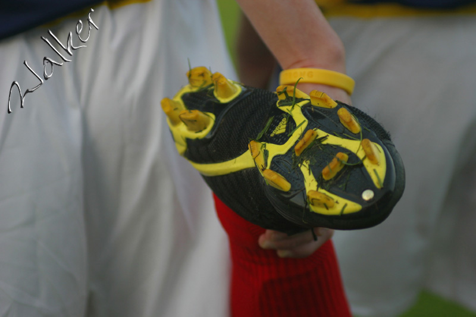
Q1. Looking at this photo, what's the depth of the yellow wristband at (318, 78) (metres)?
A1. 0.504 meters

Q2. Quick one: depth of the yellow stud at (290, 92) (metres)?
A2. 0.462 meters

Q3. Give me the depth of the ribbed red sock at (279, 276). Answer in metres.
A3. 0.530 meters

Q4. What's the depth to the spot at pixel (319, 173) (metres)?
A4. 0.404 meters

Q5. What's the distance from my viewpoint to the spot at pixel (122, 35) (metres)?
A5. 0.561 meters

